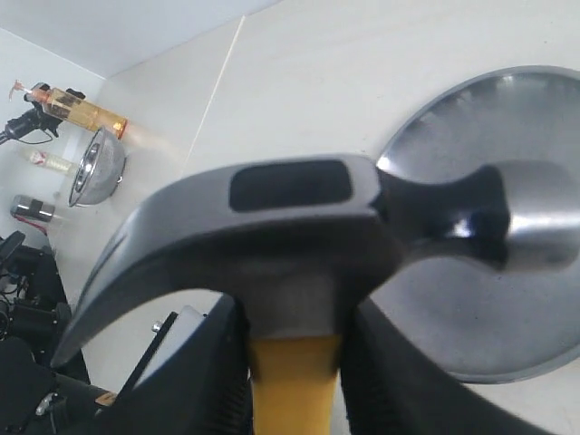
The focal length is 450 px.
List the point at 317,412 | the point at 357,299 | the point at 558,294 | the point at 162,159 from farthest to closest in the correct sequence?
1. the point at 162,159
2. the point at 558,294
3. the point at 317,412
4. the point at 357,299

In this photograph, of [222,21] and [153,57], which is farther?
[153,57]

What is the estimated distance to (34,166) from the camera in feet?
6.32

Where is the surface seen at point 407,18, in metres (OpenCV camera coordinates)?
(0.116, -0.179, 0.442)

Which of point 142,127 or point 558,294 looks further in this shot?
point 142,127

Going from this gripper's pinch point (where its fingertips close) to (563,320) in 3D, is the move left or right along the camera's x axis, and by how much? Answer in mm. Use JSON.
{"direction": "right", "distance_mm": 142}

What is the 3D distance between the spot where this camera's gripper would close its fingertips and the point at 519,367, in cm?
18.2

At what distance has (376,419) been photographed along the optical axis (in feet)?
0.26

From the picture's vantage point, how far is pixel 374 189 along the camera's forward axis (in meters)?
0.08

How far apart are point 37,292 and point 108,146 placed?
59.5 centimetres

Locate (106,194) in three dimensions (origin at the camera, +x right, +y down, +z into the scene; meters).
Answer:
(-0.462, -0.016, 1.139)

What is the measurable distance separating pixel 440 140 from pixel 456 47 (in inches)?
3.49

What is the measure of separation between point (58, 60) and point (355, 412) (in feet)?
6.69

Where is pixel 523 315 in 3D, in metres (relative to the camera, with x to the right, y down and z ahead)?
(0.133, 0.065, 0.256)

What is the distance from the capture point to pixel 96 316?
8.4 centimetres

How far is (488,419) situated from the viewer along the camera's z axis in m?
0.06

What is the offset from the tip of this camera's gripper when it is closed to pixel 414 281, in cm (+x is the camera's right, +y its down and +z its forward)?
(8.8, 2.4, 19.9)

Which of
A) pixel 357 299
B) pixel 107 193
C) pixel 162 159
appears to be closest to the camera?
pixel 357 299

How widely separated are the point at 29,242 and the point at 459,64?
1.85m

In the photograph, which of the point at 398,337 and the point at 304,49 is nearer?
the point at 398,337

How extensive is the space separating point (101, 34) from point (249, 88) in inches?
33.58

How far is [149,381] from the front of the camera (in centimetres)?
7.7

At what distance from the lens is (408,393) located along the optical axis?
2.81 inches

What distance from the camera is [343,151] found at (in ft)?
1.50

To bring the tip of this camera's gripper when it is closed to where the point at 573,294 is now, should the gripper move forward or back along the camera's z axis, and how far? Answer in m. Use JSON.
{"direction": "forward", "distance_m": 0.119}

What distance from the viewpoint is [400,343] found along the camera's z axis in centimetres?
8.9

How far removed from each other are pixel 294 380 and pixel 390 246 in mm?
46
